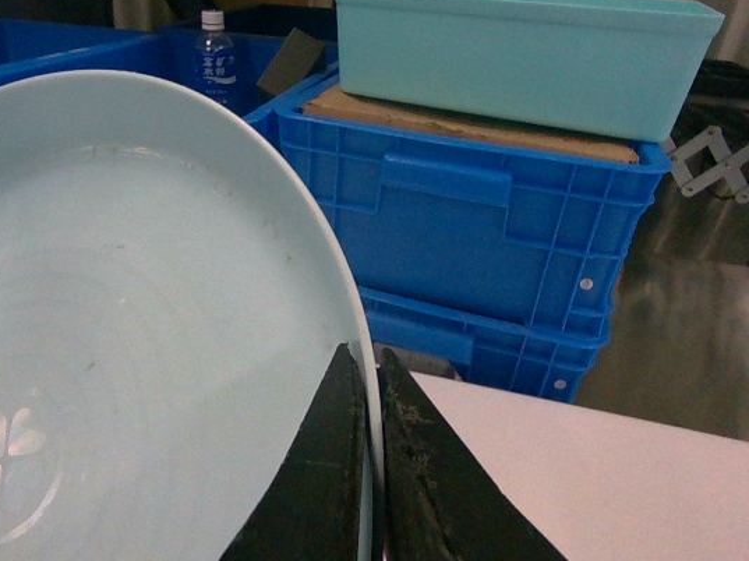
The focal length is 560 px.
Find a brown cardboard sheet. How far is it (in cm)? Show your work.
Pixel: (470, 122)
Edge pixels: (312, 99), (632, 148)
Span in pixels = sqrt((632 - 312)^2 + (148 - 99)^2) = 324 px
True span: about 28.1 cm
Distance = focal length * true span / span in pixels = 560 * 28.1 / 324 = 48.6 cm
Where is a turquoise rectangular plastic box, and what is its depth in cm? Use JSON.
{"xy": [526, 46], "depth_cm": 46.9}
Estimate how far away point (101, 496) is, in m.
0.113
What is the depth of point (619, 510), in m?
0.398
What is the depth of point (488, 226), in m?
0.469
